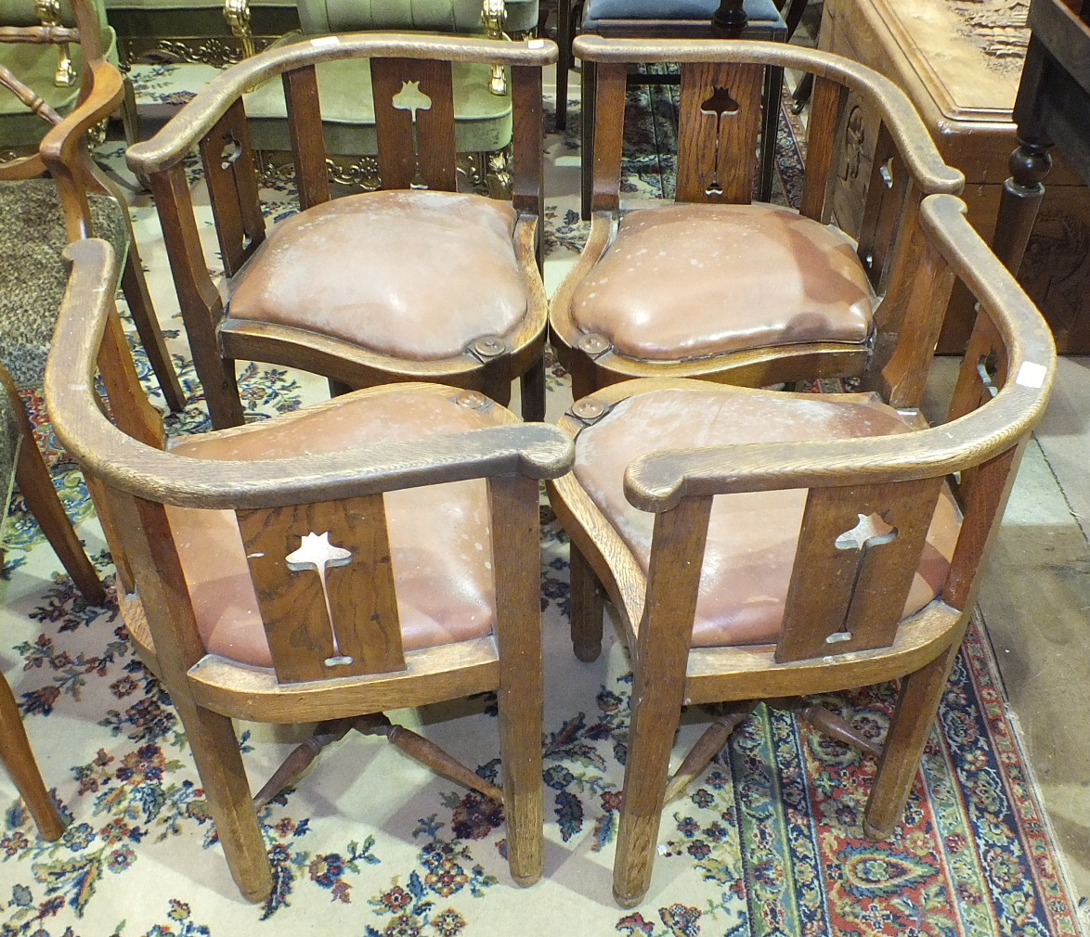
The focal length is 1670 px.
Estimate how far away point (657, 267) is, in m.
2.314
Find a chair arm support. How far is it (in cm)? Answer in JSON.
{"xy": [255, 475], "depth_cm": 162.1}
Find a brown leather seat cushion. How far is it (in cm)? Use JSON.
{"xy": [741, 517], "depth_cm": 189.3}
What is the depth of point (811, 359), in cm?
227.4
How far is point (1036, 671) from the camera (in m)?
2.459
